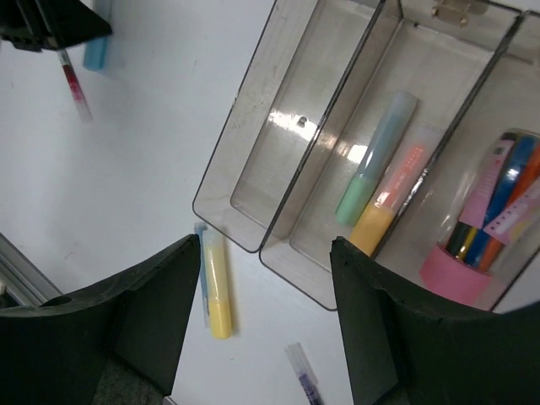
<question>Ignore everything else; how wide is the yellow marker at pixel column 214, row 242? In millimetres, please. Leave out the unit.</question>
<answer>23</answer>
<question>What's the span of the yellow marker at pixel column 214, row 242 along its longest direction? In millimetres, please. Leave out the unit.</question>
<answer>117</answer>
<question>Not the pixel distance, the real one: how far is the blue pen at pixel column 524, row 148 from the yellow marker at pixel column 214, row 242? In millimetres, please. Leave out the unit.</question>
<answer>279</answer>
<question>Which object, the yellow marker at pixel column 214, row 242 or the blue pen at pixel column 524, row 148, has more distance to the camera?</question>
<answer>yellow marker</answer>
